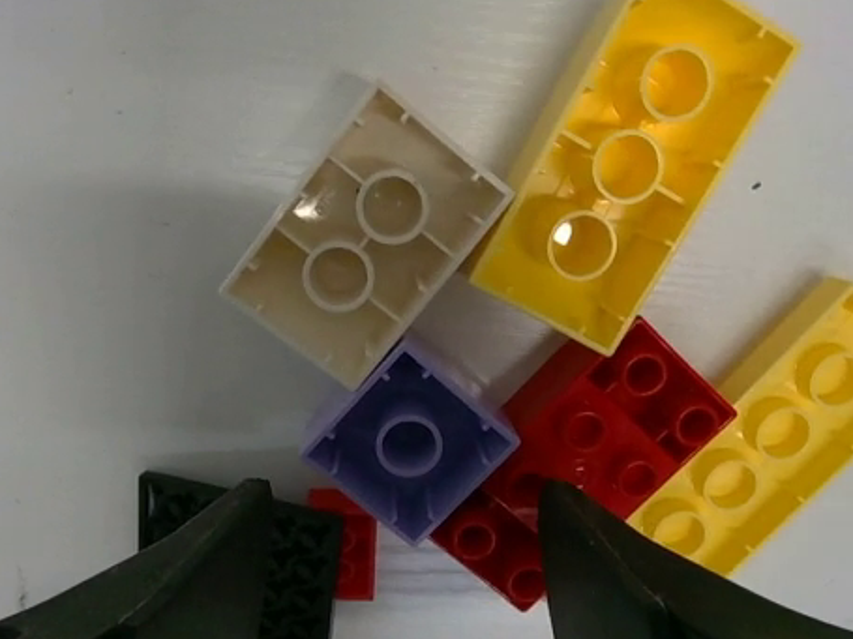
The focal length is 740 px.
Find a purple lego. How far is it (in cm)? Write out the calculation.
Location: (409, 443)
Edge pixels: (350, 496), (462, 385)
Span in the image = √((462 - 350)² + (496 - 385)²) = 158 px
Real span ≈ 3.2 cm
Depth = focal length · real span / span in the image = 740 · 3.2 / 158 = 15.0 cm
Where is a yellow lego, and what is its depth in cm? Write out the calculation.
Location: (835, 371)
Edge pixels: (722, 382), (822, 486)
Span in the image = √((822 - 722)² + (486 - 382)²) = 144 px
Real span ≈ 3.4 cm
Depth = focal length · real span / span in the image = 740 · 3.4 / 144 = 17.5 cm
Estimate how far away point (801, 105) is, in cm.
15.2
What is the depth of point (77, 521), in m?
0.171
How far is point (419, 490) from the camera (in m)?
0.153
